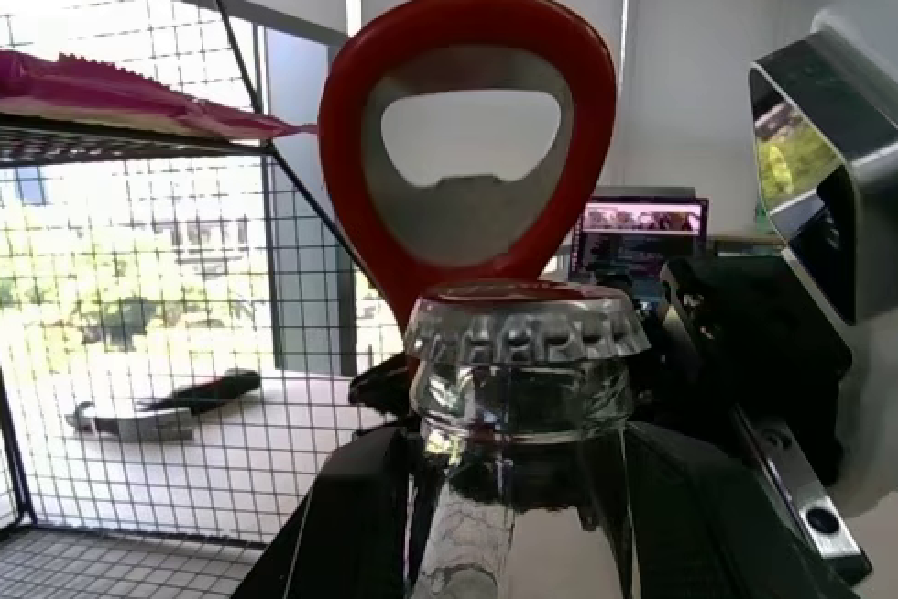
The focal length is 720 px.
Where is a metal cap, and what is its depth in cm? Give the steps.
Position in the image: (479, 321)
Edges: (409, 323), (638, 323)
Apparent span = 638 - 409 = 229 px
Actual span: about 3.0 cm
Depth = focal length * actual span / apparent span = 720 * 3.0 / 229 = 9.4 cm
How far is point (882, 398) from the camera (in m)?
0.137
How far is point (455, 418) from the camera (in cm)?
9.2
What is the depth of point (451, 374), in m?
0.091
